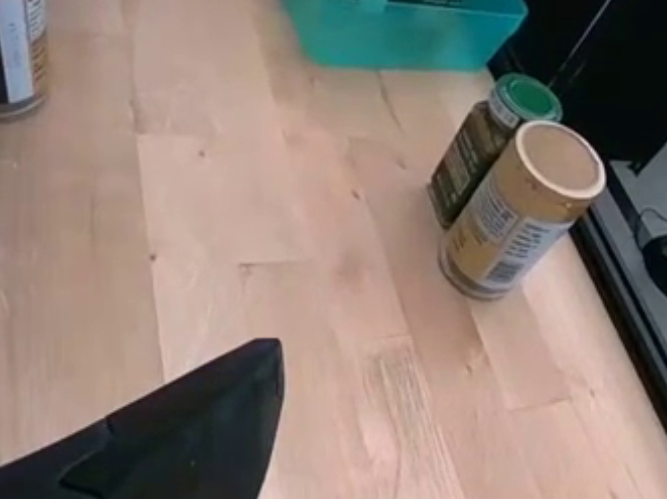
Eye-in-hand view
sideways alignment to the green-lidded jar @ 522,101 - 0.044 metres to the right
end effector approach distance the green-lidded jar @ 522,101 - 0.306 metres
